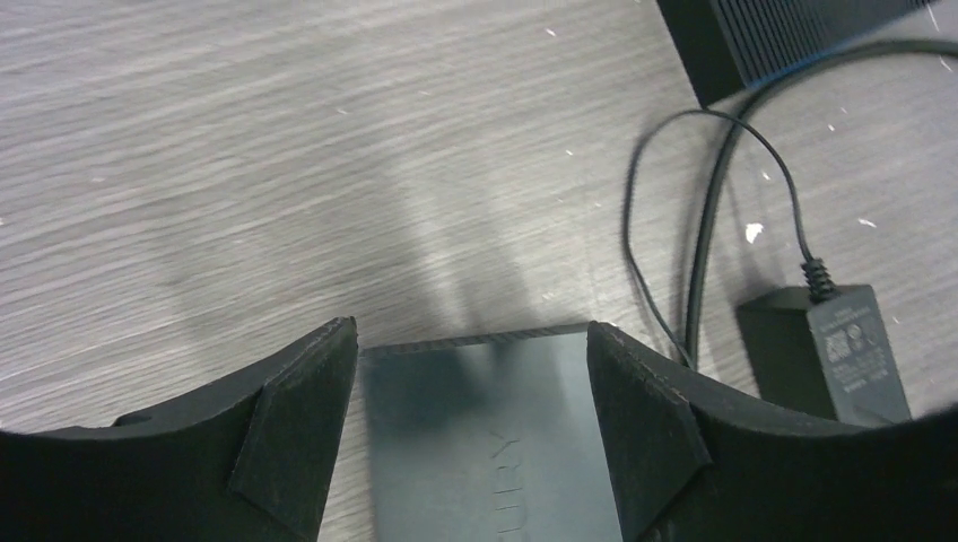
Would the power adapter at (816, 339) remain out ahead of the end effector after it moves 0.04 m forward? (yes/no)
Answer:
No.
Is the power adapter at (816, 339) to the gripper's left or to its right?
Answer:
Right.
